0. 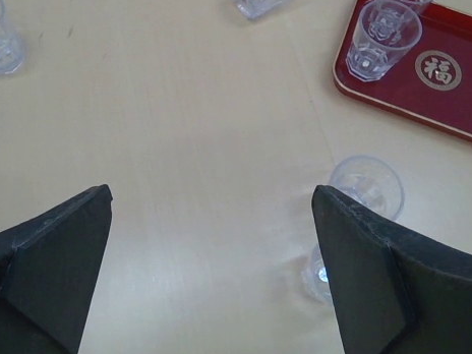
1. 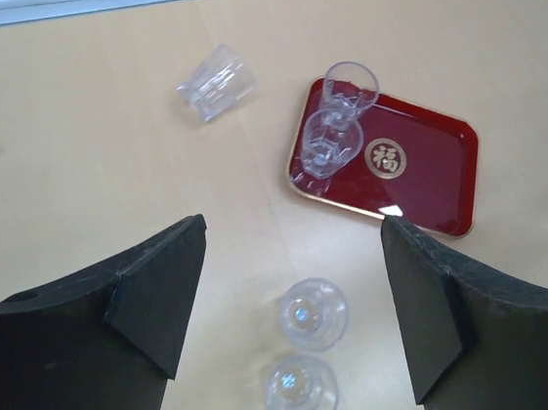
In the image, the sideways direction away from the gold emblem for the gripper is left.
